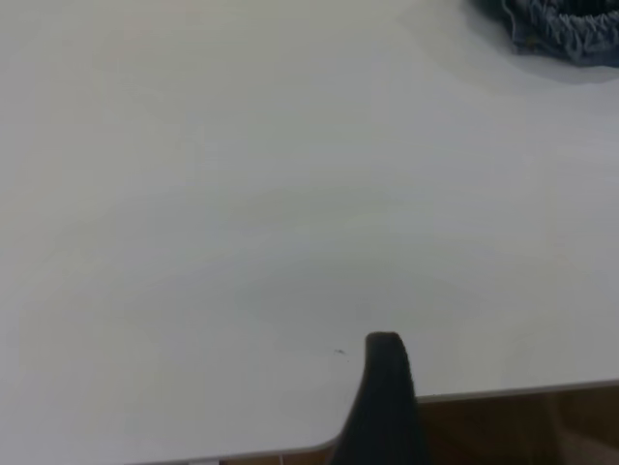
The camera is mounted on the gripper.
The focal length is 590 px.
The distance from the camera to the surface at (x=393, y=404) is 0.10m.
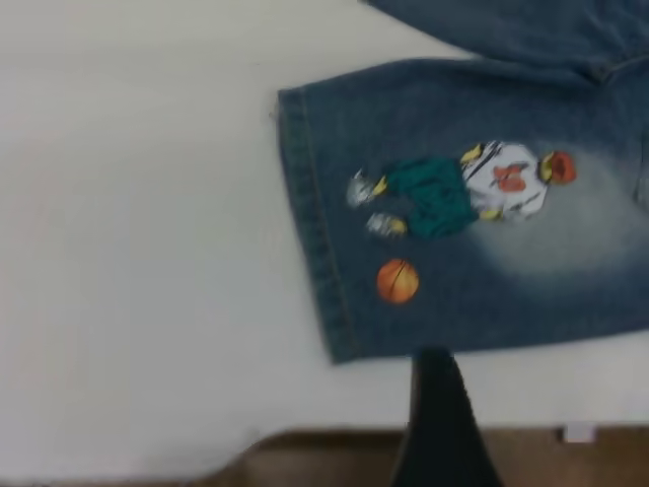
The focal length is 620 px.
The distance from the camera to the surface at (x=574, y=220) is 0.35m.
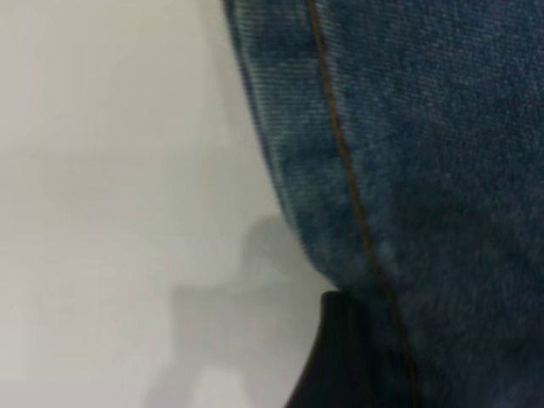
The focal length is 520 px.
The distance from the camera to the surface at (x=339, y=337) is 0.10m.
